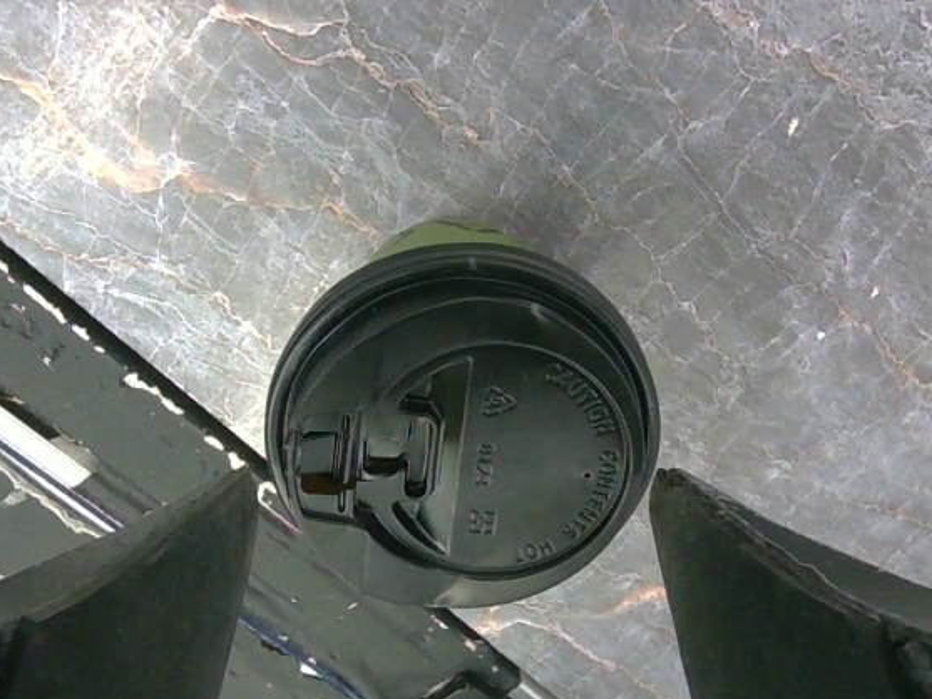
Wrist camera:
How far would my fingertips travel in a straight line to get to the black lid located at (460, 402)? about 1.8 cm
